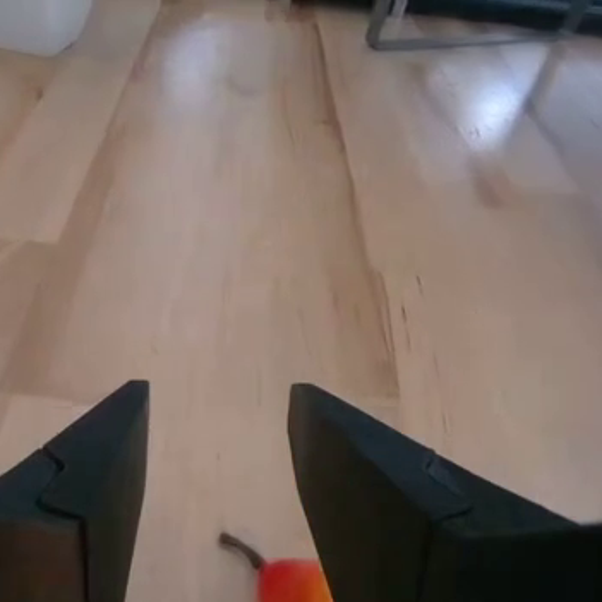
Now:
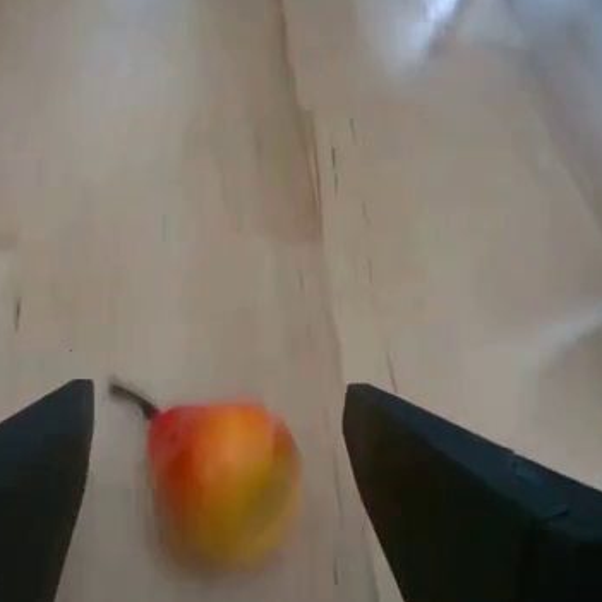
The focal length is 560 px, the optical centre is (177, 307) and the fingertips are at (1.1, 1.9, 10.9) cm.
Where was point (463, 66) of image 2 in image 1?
[521, 215]
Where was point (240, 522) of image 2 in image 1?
out of view
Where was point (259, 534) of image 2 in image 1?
out of view
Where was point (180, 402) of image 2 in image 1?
[286, 553]
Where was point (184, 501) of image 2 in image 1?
out of view
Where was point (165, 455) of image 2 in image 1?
out of view
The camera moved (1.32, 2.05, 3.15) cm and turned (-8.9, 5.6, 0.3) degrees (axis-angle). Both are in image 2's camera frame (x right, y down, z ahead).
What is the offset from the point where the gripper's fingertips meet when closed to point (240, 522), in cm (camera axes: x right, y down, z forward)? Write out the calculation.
Match in image 1: out of view, so can't triangulate
Estimated depth: about 10.1 cm
Right of the camera = (x - centre x) * depth / focal length = (240 - 177) * 10.1 / 560 = 1.1 cm
Down from the camera = (y - centre y) * depth / focal length = (522 - 307) * 10.1 / 560 = 3.9 cm
From the fingertips = (right, down, depth) - fingertips = (1.1, 3.9, 10.1) - (1.1, 1.9, 10.9) = (0.0, 2.0, -0.8) cm
Between the fingers? maybe
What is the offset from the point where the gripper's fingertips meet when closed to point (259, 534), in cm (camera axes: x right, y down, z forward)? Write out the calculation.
Match in image 1: out of view, so can't triangulate
Estimated depth: about 10.3 cm
Right of the camera = (x - centre x) * depth / focal length = (259 - 177) * 10.3 / 560 = 1.5 cm
Down from the camera = (y - centre y) * depth / focal length = (534 - 307) * 10.3 / 560 = 4.2 cm
From the fingertips = (right, down, depth) - fingertips = (1.5, 4.2, 10.3) - (1.1, 1.9, 10.9) = (0.4, 2.3, -0.6) cm
Between the fingers? no
